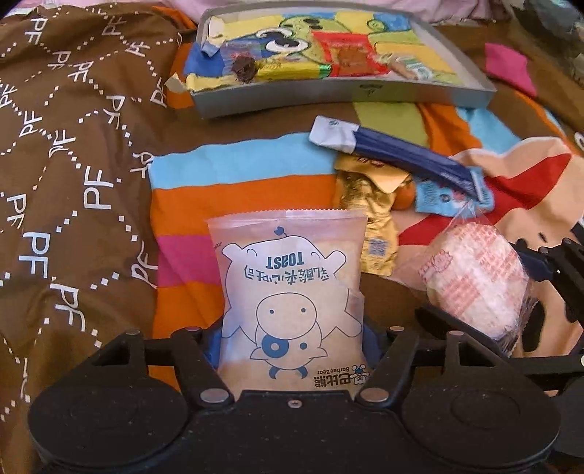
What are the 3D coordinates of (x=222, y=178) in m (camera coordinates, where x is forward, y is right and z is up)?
(0.202, -0.056, 0.056)

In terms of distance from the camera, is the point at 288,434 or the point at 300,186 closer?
the point at 288,434

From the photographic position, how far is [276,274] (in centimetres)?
13.4

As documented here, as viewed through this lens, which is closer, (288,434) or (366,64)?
(288,434)

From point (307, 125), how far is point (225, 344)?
0.632 ft

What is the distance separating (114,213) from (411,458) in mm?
206

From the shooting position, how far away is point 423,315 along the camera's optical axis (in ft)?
0.437

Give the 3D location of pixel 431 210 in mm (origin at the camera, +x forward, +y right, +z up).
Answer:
(210, 116, 35)

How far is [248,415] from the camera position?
0.176ft

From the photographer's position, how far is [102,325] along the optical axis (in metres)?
0.132

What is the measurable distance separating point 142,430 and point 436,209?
0.239 m

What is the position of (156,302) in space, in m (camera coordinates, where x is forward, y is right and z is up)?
(0.159, -0.091, -0.033)

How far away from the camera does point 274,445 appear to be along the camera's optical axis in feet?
0.148

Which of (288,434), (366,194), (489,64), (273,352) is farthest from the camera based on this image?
(489,64)

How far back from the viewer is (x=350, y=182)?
0.214m

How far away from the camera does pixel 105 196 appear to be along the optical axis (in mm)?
158

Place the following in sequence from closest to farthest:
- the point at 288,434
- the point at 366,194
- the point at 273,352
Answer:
1. the point at 288,434
2. the point at 273,352
3. the point at 366,194

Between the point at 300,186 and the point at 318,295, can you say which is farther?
the point at 300,186

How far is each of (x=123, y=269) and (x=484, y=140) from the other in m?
0.362

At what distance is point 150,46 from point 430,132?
0.315 metres

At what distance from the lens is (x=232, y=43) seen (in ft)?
0.872

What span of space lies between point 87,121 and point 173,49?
146 mm

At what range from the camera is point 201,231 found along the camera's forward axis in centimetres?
18.7
